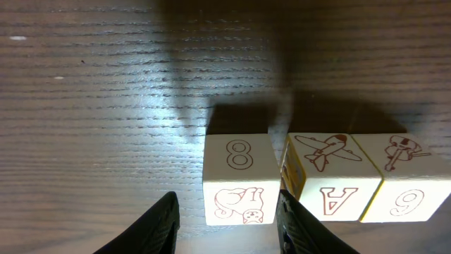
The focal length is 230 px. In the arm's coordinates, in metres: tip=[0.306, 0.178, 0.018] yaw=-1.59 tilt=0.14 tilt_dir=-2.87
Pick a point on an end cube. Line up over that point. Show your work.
End cube: at (409, 177)
Spot straight below the gripper: (222, 210)
Error right in the picture ≈ 0.073 m
Error up in the picture ≈ 0.016 m
Picture right, in the arm's axes = (cos(yaw), sin(yaw)) = (cos(-1.59), sin(-1.59)) = (-0.019, -1.000)
Picture up, in the arm's axes = (-sin(yaw), cos(yaw)) = (1.000, -0.019)
Move = error right * picture right + error up * picture up = 0.073 * (-0.019, -1.000) + 0.016 * (1.000, -0.019) = (0.015, -0.073) m
Target = tip + move = (0.306, 0.178) + (0.015, -0.073) = (0.321, 0.105) m
Distance to move = sqrt(0.015^2 + (-0.073)^2) = 0.075 m
Lined up before moving (within 0.02 m)? 0.075 >= 0.02, so no
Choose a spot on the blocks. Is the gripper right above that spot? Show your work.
Blocks: at (239, 179)
Spot straight below the gripper: (222, 210)
Error right in the picture ≈ 0.007 m
Error up in the picture ≈ 0.018 m
Picture right, in the arm's axes = (cos(yaw), sin(yaw)) = (cos(-1.59), sin(-1.59)) = (-0.019, -1.000)
Picture up, in the arm's axes = (-sin(yaw), cos(yaw)) = (1.000, -0.019)
Move = error right * picture right + error up * picture up = 0.007 * (-0.019, -1.000) + 0.018 * (1.000, -0.019) = (0.018, -0.007) m
Target = tip + move = (0.306, 0.178) + (0.018, -0.007) = (0.324, 0.171) m
Distance to move = sqrt(0.018^2 + (-0.007)^2) = 0.019 m
Lined up (within 0.02 m)? 0.019 < 0.02, so yes
